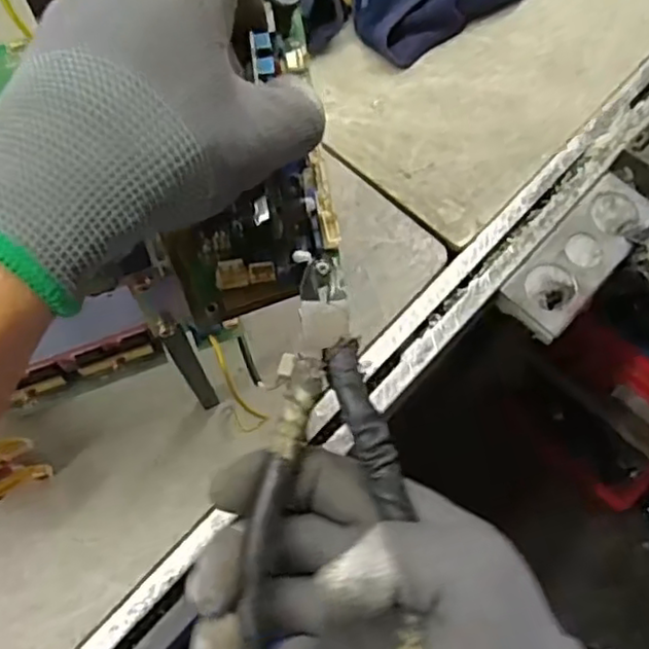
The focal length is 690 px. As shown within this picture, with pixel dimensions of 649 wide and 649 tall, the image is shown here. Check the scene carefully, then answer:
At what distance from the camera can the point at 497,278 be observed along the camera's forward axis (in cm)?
53.6

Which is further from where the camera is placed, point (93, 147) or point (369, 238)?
point (369, 238)

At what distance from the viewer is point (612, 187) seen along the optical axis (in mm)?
574

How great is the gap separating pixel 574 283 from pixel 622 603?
81.3cm

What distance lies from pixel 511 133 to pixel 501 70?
67 millimetres

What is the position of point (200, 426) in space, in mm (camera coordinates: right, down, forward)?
(-87, 71, 484)

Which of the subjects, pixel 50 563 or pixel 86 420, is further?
pixel 86 420

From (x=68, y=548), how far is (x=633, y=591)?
101.2 centimetres

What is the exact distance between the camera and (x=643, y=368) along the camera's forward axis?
764mm

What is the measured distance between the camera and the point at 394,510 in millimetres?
247

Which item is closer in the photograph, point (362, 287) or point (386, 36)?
point (362, 287)

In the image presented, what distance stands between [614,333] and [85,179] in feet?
2.309

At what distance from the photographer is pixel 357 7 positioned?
610 millimetres

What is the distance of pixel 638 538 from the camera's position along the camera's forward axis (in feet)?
3.862

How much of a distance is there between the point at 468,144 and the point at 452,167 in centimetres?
2.9

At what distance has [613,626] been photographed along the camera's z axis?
1.100m

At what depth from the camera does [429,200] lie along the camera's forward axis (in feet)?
1.830

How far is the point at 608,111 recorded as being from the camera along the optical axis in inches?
23.50

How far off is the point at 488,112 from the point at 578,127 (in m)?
0.078

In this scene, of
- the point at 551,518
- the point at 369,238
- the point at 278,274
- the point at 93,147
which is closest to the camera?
the point at 93,147

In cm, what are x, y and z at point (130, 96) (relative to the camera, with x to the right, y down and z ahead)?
(-5.3, -6.3, 18.5)

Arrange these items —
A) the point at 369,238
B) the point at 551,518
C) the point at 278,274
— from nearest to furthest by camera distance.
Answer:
the point at 278,274 → the point at 369,238 → the point at 551,518

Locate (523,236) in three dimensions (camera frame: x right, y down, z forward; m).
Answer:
(0.161, -0.072, 0.554)
